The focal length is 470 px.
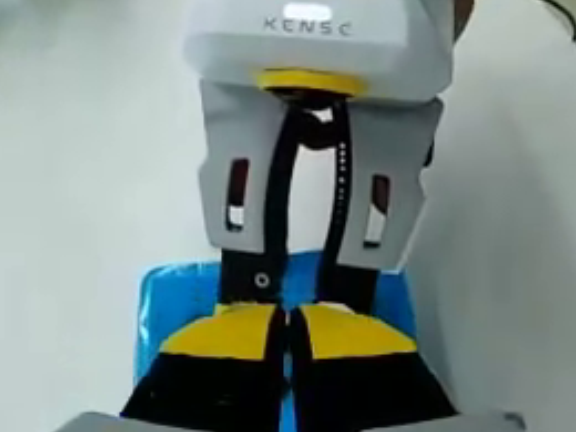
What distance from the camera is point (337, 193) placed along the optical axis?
0.559 ft

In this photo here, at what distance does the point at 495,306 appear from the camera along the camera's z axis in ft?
0.802

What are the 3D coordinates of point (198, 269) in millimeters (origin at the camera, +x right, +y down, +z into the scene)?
(-42, 26, 221)

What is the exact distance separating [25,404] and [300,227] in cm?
20.4

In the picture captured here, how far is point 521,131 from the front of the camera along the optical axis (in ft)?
1.004

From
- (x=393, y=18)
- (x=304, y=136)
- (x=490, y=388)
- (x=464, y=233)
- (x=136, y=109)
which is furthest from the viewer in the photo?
(x=136, y=109)

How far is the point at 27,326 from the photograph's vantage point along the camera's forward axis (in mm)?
263

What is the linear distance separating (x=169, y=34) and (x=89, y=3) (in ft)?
0.491

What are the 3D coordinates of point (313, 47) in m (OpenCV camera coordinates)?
(0.005, -0.035, 0.092)

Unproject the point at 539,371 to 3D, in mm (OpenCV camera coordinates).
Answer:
(132, 92, 220)

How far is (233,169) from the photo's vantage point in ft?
0.552

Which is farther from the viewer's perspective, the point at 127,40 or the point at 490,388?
the point at 127,40

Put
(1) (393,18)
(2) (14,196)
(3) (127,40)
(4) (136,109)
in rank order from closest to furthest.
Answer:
1. (1) (393,18)
2. (2) (14,196)
3. (4) (136,109)
4. (3) (127,40)

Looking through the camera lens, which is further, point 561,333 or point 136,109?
point 136,109

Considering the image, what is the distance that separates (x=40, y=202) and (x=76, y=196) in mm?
31

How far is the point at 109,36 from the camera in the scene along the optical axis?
42.4 cm

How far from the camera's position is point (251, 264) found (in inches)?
6.82

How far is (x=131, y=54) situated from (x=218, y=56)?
347mm

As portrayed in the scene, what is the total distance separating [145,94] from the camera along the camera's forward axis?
368mm

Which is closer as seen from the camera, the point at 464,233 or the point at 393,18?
the point at 393,18

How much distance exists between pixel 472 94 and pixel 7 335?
371 mm

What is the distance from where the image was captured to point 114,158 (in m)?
0.333

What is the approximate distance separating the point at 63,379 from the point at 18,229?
12.3 cm
